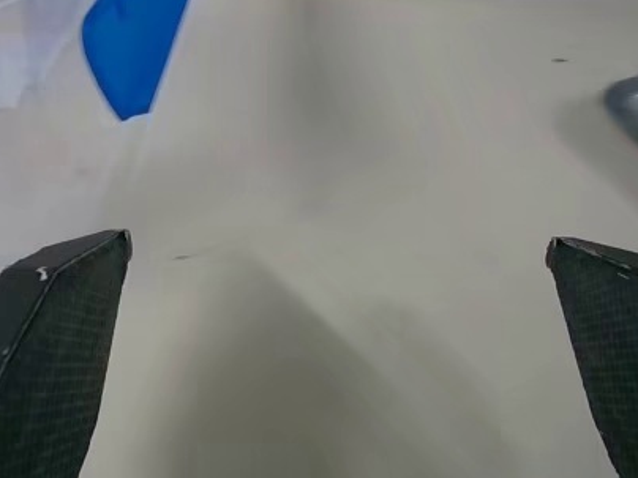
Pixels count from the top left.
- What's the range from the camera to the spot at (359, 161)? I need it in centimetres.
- 17.3 centimetres
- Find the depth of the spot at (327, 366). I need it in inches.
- 4.9 inches
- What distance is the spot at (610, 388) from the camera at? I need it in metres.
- 0.084 metres
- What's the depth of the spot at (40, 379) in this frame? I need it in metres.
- 0.067 metres
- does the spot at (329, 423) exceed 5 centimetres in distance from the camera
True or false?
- true
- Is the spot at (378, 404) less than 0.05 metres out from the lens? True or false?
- false
